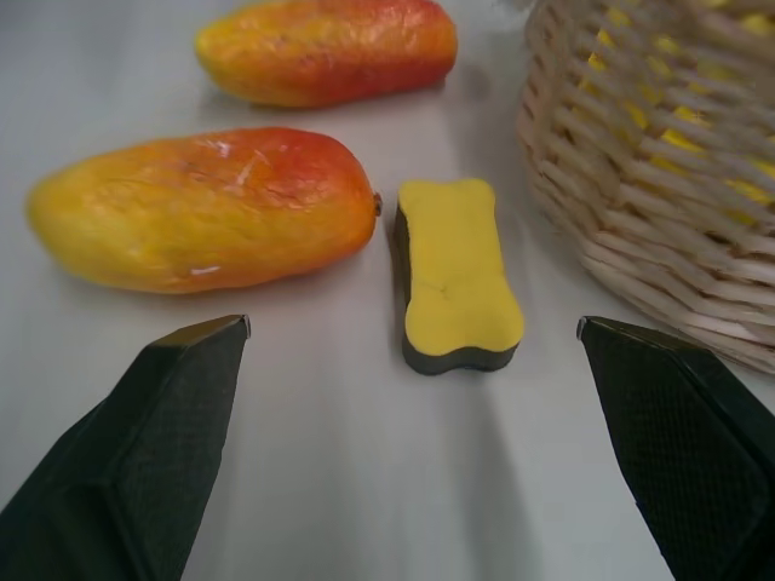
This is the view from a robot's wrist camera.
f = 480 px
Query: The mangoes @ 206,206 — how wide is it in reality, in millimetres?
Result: 50
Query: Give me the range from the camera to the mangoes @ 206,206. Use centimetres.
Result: 14.5
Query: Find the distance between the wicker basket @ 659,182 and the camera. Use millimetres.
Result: 138
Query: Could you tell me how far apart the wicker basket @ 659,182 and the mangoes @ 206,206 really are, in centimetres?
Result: 13.4
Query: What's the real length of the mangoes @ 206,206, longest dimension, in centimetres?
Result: 10.6
